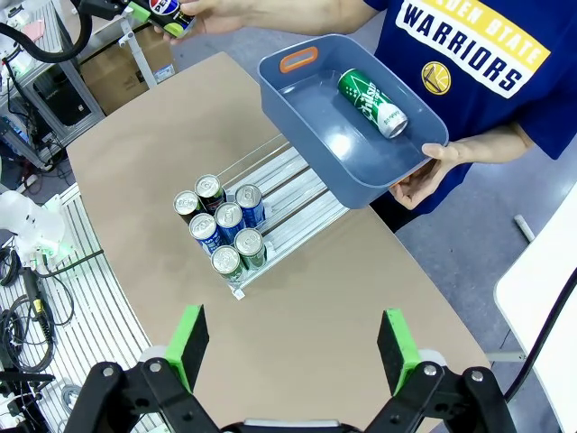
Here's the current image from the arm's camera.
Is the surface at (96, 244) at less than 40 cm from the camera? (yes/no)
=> no
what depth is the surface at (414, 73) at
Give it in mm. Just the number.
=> 552
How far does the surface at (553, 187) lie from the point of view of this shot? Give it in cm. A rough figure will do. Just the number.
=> 177
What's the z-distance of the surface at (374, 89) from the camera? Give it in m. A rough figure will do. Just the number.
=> 0.50
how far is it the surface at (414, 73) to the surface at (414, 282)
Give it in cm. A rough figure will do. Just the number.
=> 45
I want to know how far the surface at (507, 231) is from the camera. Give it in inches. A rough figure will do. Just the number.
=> 66
